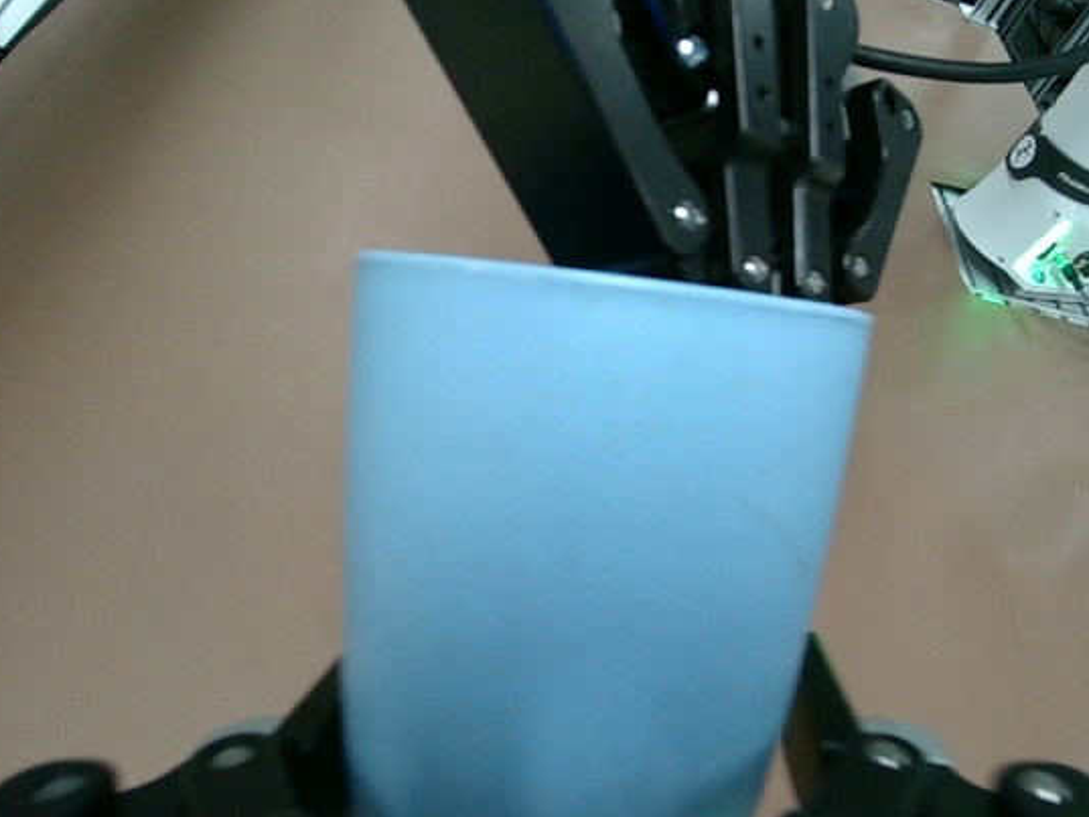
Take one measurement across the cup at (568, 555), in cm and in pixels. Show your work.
Actual size ≈ 7.0 cm
Edge pixels: (346, 542), (820, 570)
Apparent size = sqrt((820 - 346)^2 + (570 - 542)^2) = 475 px
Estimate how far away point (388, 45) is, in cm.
80.8
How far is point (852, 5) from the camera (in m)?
0.178
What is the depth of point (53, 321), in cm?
51.4
